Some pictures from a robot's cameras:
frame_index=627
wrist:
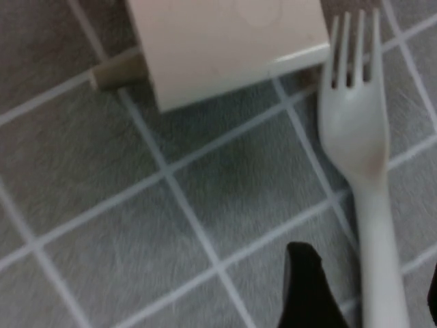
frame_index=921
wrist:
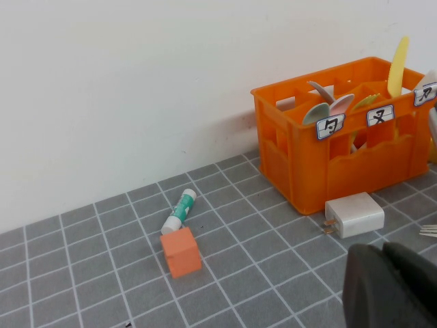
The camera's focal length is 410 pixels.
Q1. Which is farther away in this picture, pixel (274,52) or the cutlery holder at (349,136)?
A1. pixel (274,52)

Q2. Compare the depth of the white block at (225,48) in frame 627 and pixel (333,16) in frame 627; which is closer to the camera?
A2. white block at (225,48) in frame 627

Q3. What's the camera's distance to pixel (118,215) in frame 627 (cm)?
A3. 14.9

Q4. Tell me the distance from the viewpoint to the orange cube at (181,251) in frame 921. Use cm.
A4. 45.9

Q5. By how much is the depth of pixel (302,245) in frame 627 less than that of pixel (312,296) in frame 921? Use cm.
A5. 32.0

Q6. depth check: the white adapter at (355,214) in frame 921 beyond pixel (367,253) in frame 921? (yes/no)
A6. Yes.

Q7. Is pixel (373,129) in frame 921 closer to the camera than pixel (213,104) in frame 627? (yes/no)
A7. No.

